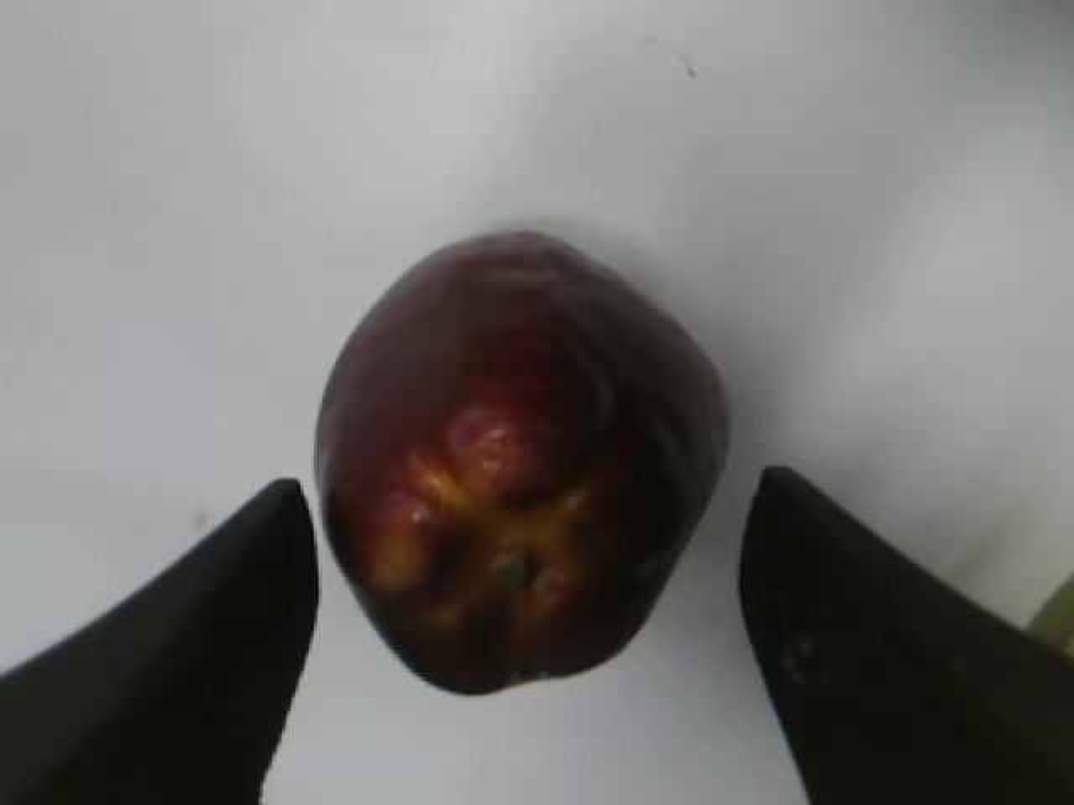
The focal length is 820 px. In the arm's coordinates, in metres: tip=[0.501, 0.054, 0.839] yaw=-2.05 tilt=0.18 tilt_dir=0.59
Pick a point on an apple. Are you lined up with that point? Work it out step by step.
Apple: at (524, 455)
Spot straight below the gripper: (532, 544)
Error right in the image ~ 0.001 m
Error up in the image ~ 0.023 m
Image right, in the arm's axes = (cos(yaw), sin(yaw)) = (cos(-2.05), sin(-2.05)) = (-0.461, -0.887)
Image up, in the arm's axes = (-sin(yaw), cos(yaw)) = (0.887, -0.461)
Move = error right * image right + error up * image up = 0.001 * (-0.461, -0.887) + 0.023 * (0.887, -0.461) = (0.020, -0.011) m
New position = tip + move = (0.501, 0.054) + (0.020, -0.011) = (0.521, 0.043) m
Distance to move = sqrt(0.020**2 + (-0.011)**2) = 0.023 m
Lined up (within 0.02 m)? 0.023 >= 0.02, so no
